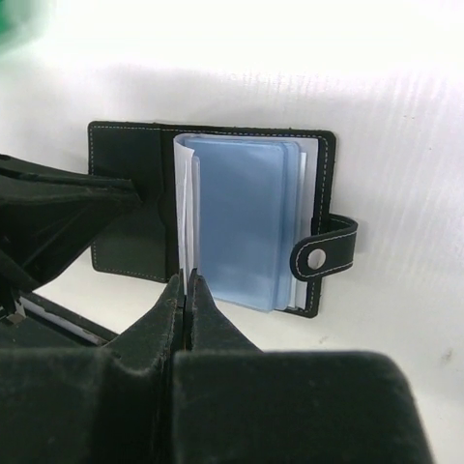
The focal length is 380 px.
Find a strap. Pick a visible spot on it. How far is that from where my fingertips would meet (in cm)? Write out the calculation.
Where the fingertips would meet: pixel (189, 284), depth: about 14.9 cm
Strap: pixel (335, 244), depth: about 17.6 cm
Forward = object depth - fingertip depth = 17.6 - 14.9 = 2.7 cm
Right of the fingertips: about 6.7 cm
Down from the fingertips: about -1.5 cm
Distance = sqrt(forward^2 + right^2 + down^2) = sqrt(2.7^2 + 6.7^2 + (-1.5)^2) = 7.4 cm
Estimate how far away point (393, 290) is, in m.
0.191
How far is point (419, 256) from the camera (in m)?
0.181
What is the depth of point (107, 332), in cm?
31.6
